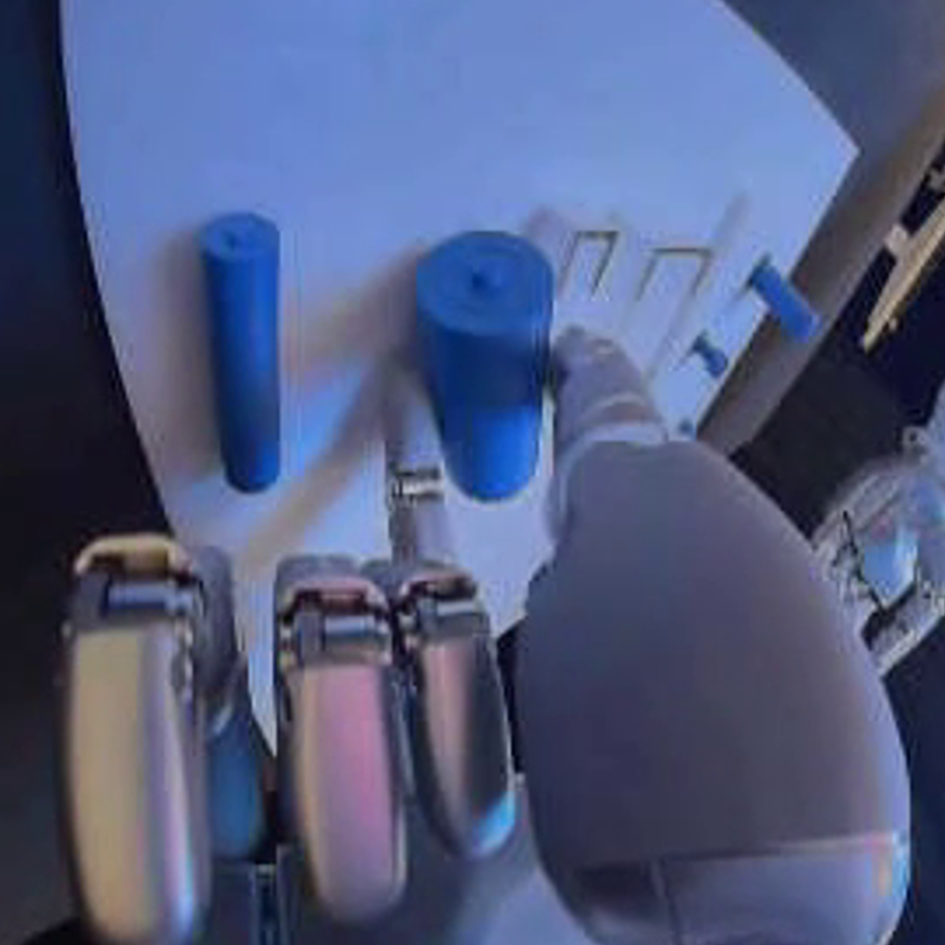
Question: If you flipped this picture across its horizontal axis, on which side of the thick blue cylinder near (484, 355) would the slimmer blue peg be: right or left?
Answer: Left

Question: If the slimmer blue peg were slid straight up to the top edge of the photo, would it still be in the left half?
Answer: Yes

